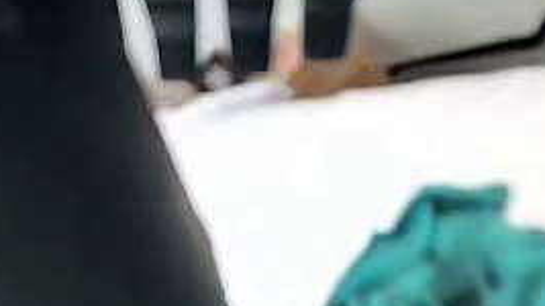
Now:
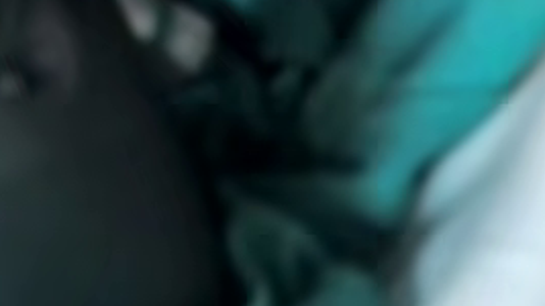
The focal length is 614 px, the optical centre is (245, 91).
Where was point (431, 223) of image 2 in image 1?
out of view
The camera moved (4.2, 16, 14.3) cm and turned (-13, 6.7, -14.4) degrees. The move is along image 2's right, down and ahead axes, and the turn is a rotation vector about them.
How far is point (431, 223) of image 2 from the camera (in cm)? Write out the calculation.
Match in image 1: out of view, so can't triangulate
Estimated depth ≈ 13.4 cm
